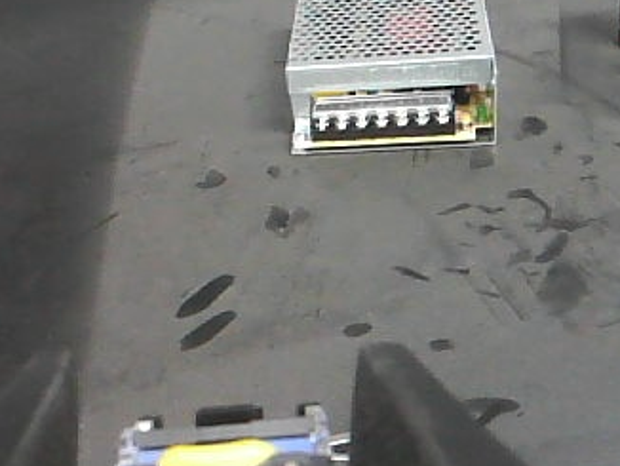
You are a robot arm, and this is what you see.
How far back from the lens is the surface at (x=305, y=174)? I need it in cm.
45.4
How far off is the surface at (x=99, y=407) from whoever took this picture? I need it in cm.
35.2
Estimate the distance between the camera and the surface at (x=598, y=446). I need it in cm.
32.0
